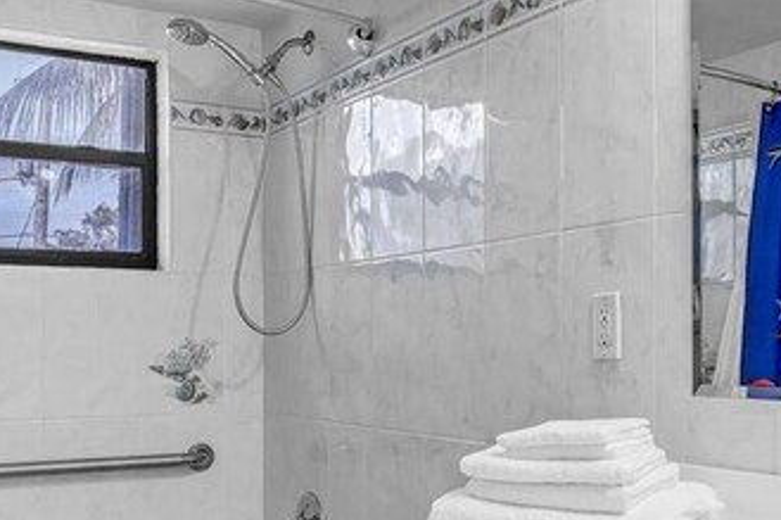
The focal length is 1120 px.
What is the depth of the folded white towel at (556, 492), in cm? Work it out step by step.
Edge pixels: (465, 496), (678, 481)
Real size ≈ 27.9 cm
Size in the image = √((678 - 465)² + (496 - 481)²) = 214 px
Depth = focal length · real size / size in the image = 1120 · 27.9 / 214 = 146.0 cm
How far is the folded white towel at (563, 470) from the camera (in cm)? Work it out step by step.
Edge pixels: (460, 471), (667, 462)
Real size ≈ 27.2 cm
Size in the image = √((667 - 460)² + (471 - 462)²) = 207 px
Depth = focal length · real size / size in the image = 1120 · 27.2 / 207 = 147.2 cm
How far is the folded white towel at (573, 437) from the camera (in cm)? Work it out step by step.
Edge pixels: (494, 443), (653, 437)
Real size ≈ 21.0 cm
Size in the image = √((653 - 494)² + (443 - 437)²) = 159 px
Depth = focal length · real size / size in the image = 1120 · 21.0 / 159 = 147.9 cm
